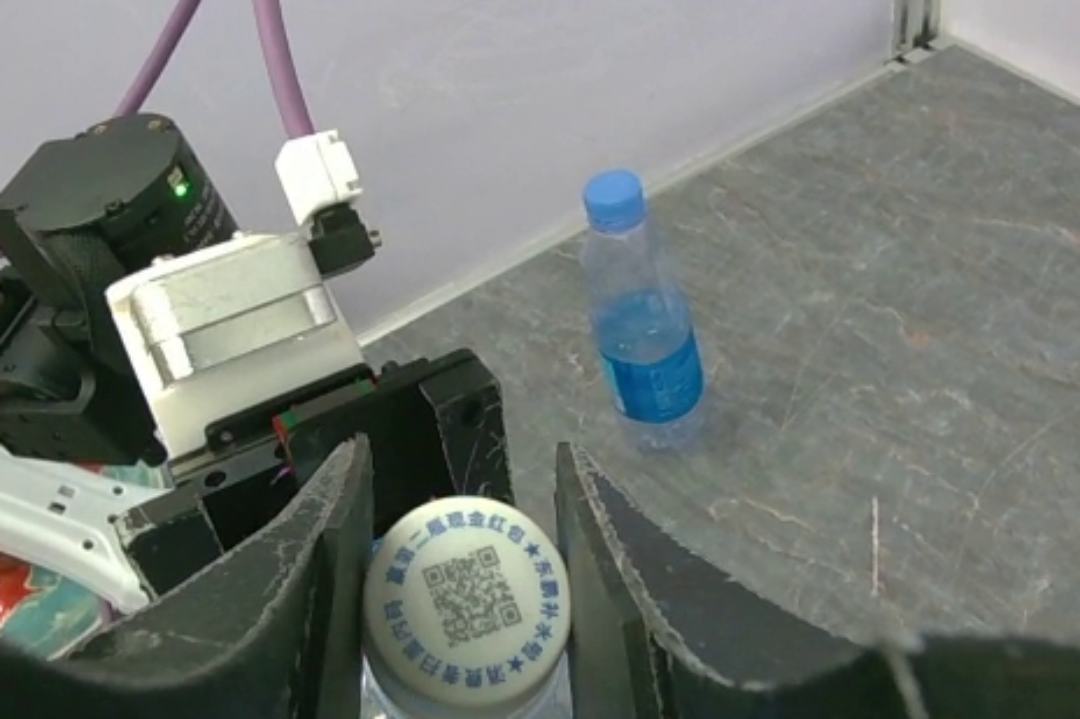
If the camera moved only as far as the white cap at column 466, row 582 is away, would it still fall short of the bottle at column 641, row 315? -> yes
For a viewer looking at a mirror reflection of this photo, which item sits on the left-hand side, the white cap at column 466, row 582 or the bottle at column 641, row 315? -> the bottle
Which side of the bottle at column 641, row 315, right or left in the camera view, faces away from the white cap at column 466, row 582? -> right
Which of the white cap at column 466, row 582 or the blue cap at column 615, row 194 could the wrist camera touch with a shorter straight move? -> the white cap
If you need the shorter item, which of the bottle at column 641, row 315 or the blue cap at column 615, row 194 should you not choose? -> the bottle
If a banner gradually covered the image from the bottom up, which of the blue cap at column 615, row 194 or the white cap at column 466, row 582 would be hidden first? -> the white cap
